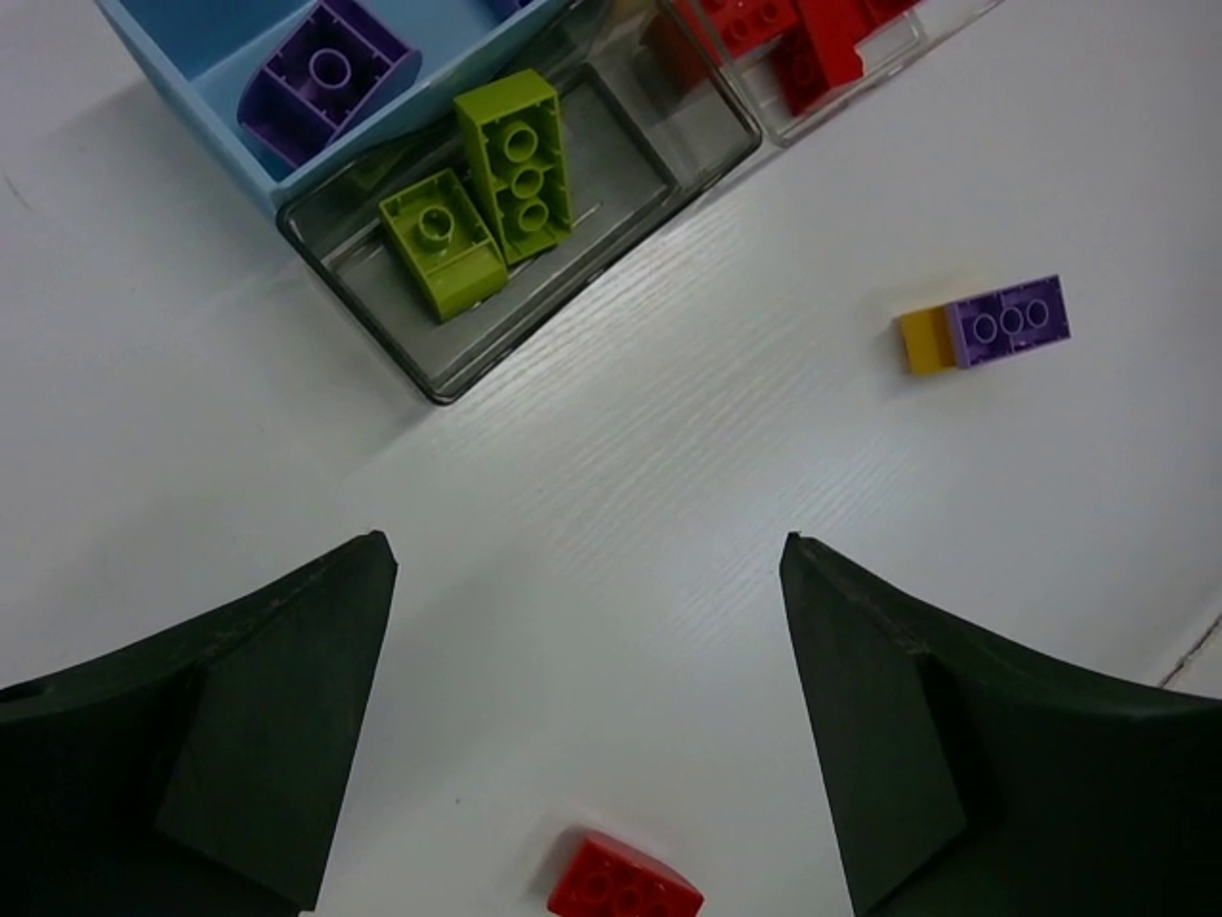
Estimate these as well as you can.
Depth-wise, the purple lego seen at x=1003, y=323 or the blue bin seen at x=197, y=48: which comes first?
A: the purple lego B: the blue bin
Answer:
B
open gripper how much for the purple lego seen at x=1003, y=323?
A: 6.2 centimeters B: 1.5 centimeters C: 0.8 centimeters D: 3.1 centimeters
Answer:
D
